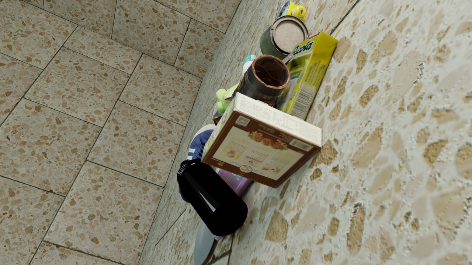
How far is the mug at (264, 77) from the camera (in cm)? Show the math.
Opposite edges: (230, 100), (285, 64)
Physical span across the line of sight ≈ 12.4 cm
Span in the image = √((285 - 230)² + (100 - 64)²) = 66 px
Focal length ≈ 340 px
Distance from the camera = focal length · physical span / span in the image = 340 · 12.4 / 66 = 63.9 cm
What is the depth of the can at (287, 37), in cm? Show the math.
Opposite edges: (262, 54), (300, 20)
Physical span across the line of sight ≈ 11.4 cm
Span in the image = √((300 - 262)² + (54 - 20)²) = 51 px
Distance from the camera = focal length · physical span / span in the image = 340 · 11.4 / 51 = 76.0 cm
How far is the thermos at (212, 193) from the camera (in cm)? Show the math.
Opposite edges: (180, 164), (240, 226)
Physical span across the line of sight ≈ 18.7 cm
Span in the image = √((240 - 180)² + (226 - 164)²) = 86 px
Distance from the camera = focal length · physical span / span in the image = 340 · 18.7 / 86 = 73.9 cm
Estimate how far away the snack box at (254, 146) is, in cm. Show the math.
Opposite edges: (217, 124), (308, 160)
Physical span across the line of sight ≈ 15.6 cm
Span in the image = √((308 - 217)² + (160 - 124)²) = 98 px
Distance from the camera = focal length · physical span / span in the image = 340 · 15.6 / 98 = 54.1 cm
